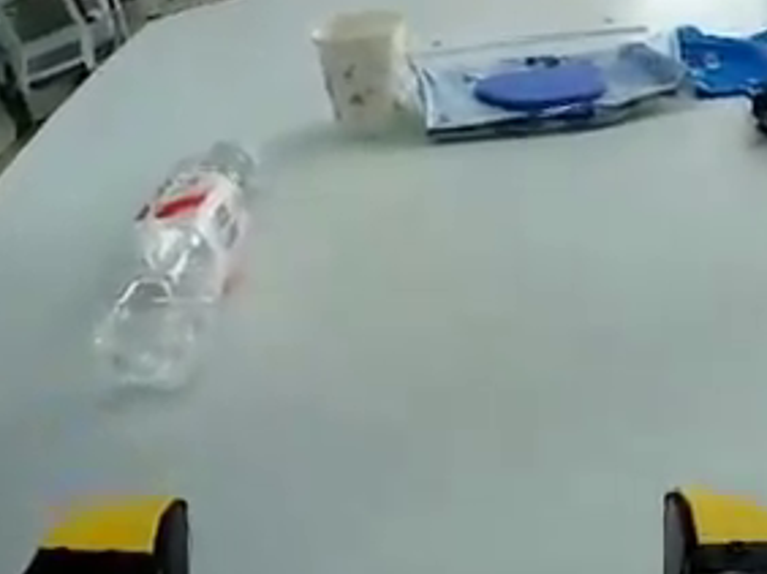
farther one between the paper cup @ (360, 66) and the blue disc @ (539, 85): The blue disc.
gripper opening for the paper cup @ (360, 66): 6 centimetres.
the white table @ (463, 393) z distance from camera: 23 centimetres.
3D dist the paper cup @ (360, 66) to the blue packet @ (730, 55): 33 centimetres.
